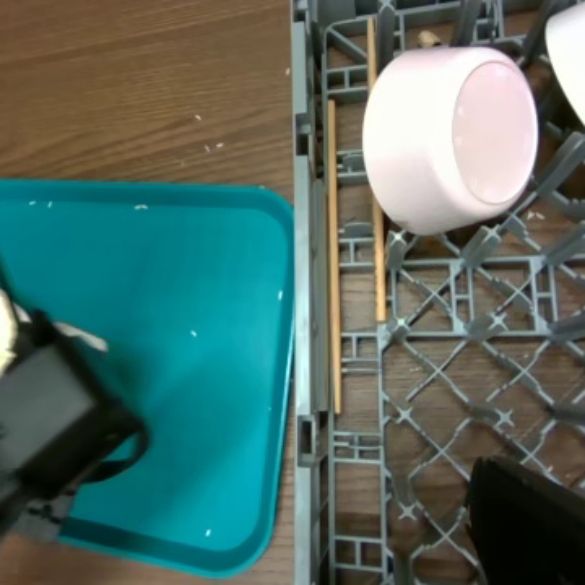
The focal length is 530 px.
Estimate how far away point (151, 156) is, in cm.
48.1
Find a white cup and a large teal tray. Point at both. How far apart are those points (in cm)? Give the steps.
White cup: pixel (450, 108), depth ≈ 28.4 cm
Large teal tray: pixel (155, 262), depth ≈ 45.8 cm
Offset across the image ≈ 19.7 cm
Depth offset = 45.8 − 28.4 = 17.4 cm
Distance = √(offset across the image² + depth offset²) = √(19.7² + 17.4²) = 26.3 cm
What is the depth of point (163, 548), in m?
0.407
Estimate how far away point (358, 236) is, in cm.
40.0
